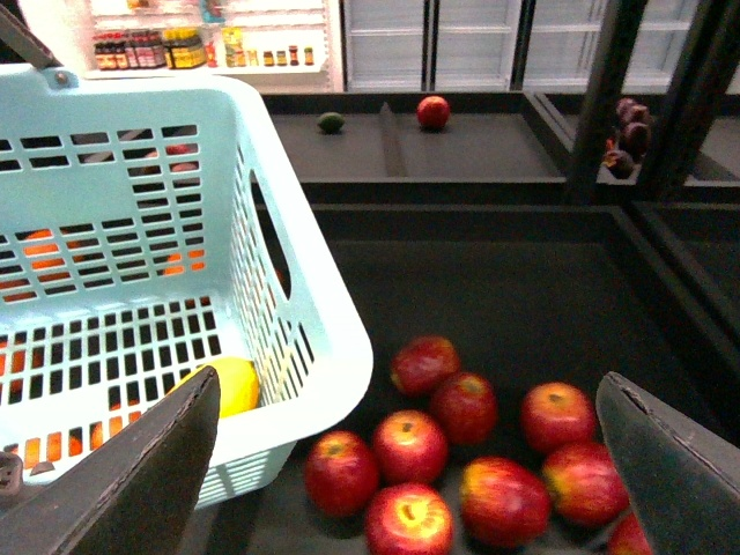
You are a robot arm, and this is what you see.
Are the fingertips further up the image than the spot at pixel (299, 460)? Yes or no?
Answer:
Yes.
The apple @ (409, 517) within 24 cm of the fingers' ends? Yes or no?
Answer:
No.
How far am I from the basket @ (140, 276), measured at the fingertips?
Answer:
~14.9 in.
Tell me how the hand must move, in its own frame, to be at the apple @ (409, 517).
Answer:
Right: 0.9 in; down: 11.2 in; forward: 6.0 in.
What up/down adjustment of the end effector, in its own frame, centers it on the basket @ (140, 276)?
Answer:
Down: 5.2 in.
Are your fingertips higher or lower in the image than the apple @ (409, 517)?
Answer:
Higher.
